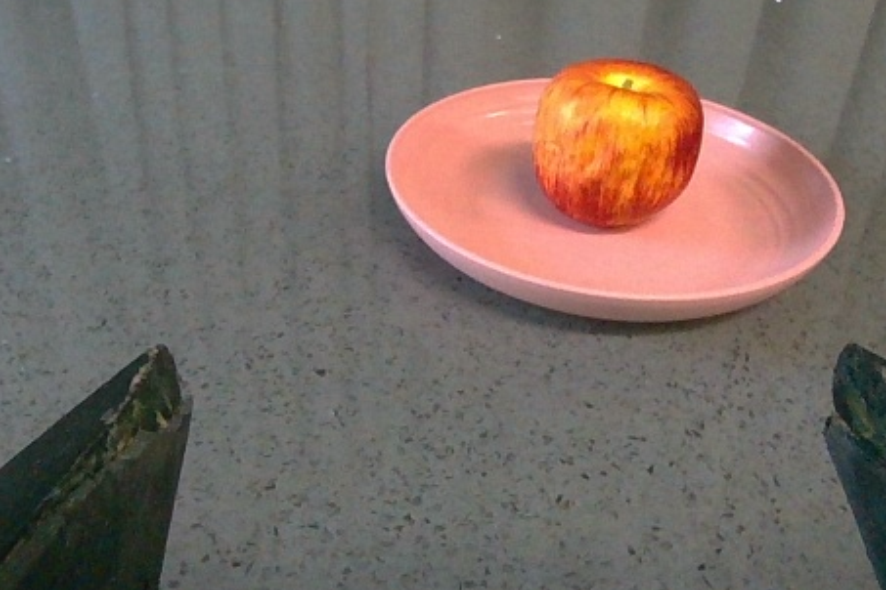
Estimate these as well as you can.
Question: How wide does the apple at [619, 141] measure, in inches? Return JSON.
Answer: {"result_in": 2.5}

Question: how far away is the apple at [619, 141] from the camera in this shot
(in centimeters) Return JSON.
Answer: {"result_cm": 30.1}

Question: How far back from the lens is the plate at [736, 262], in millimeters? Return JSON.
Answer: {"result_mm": 316}

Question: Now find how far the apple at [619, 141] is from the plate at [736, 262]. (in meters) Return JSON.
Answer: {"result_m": 0.072}

